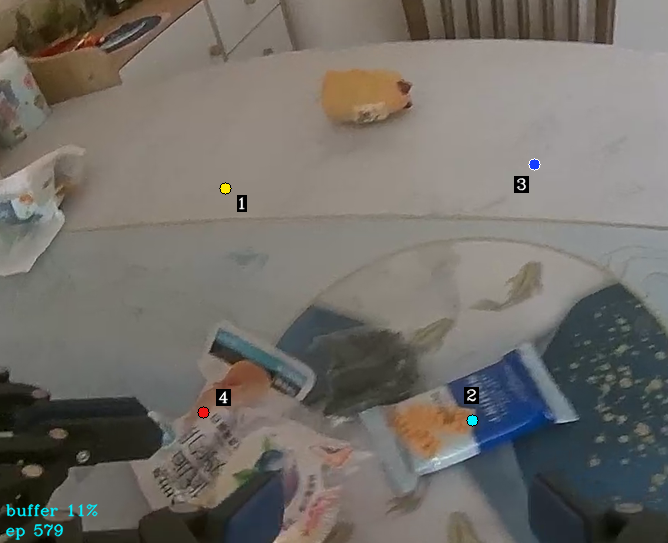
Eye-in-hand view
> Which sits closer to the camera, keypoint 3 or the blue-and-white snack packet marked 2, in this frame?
The blue-and-white snack packet marked 2.
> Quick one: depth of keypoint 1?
Approximately 39.0cm.
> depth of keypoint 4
Approximately 26.7cm.
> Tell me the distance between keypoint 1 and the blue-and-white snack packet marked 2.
Approximately 23.5cm.
